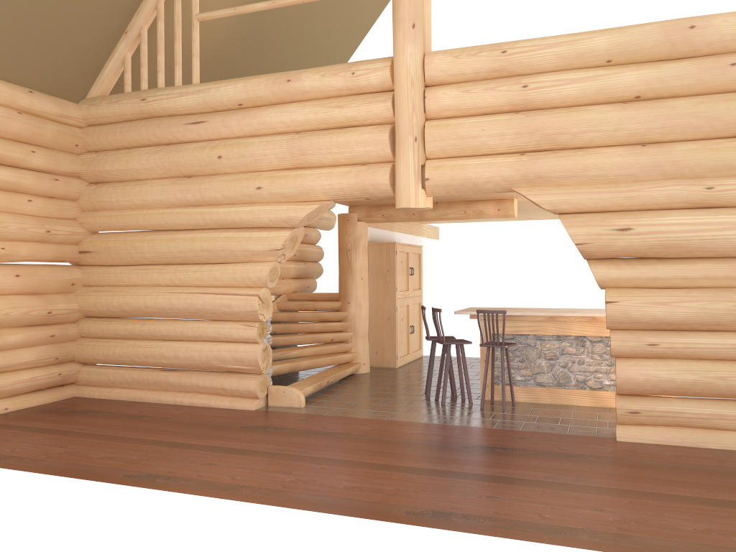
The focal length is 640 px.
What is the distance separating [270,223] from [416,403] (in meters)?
3.18

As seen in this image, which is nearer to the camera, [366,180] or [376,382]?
[366,180]

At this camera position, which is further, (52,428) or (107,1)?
(107,1)

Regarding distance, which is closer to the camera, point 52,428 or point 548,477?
point 548,477

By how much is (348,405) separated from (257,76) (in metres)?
4.62

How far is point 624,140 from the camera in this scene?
6946mm

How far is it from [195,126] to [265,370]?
3.52 m

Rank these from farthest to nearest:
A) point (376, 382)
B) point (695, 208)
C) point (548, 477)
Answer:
point (376, 382) → point (695, 208) → point (548, 477)

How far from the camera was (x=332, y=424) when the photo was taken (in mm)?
7647

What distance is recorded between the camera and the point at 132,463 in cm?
613

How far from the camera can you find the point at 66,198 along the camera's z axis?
30.7ft

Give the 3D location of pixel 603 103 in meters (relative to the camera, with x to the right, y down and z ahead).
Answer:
(2.63, -1.93, 7.13)

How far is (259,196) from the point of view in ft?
27.8

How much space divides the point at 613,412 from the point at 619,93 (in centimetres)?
396

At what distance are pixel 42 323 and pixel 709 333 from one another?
851cm

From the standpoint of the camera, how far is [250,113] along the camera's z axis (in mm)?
8571

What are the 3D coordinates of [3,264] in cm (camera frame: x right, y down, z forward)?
(-492, -15, 861)

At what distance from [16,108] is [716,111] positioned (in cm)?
858

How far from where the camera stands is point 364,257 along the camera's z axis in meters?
11.7

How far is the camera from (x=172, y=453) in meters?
6.46

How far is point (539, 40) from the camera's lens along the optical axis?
23.8 feet

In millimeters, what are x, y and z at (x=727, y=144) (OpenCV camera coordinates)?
(3683, -1346, 6539)

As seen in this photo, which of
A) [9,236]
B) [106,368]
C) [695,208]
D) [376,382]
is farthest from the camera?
[376,382]
